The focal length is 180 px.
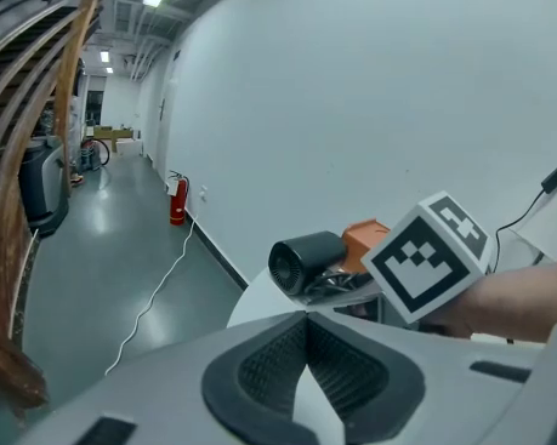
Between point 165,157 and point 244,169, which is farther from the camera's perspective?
point 165,157

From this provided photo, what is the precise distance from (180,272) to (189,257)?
150 millimetres

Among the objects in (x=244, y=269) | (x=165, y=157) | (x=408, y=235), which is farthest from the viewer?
(x=165, y=157)

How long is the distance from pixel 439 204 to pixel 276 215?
2.465 feet

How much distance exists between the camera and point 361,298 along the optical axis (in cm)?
15.3

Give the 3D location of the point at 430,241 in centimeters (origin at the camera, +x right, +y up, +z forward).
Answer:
(9.7, -1.2, 9.3)

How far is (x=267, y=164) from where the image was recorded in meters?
0.838

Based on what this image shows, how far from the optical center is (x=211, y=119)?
3.912ft

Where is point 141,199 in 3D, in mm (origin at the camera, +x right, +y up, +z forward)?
(-1572, 263, 1892)

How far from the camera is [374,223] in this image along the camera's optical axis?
0.363 m

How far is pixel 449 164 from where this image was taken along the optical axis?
13.74 inches

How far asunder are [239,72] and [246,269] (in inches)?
47.56

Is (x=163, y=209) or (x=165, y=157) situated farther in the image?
(x=165, y=157)

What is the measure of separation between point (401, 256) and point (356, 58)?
0.724 meters

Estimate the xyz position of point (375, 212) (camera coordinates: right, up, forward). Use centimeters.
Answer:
(30.2, 3.2, 51.9)

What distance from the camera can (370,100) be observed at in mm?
473

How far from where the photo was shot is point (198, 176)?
55.88 inches

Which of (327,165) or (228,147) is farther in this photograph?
(228,147)

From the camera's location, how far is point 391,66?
0.402 meters

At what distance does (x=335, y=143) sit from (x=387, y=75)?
286mm

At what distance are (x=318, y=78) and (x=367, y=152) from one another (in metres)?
0.372

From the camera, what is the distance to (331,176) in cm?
61.3

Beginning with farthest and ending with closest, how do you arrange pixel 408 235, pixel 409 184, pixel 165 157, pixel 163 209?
pixel 165 157 → pixel 163 209 → pixel 409 184 → pixel 408 235
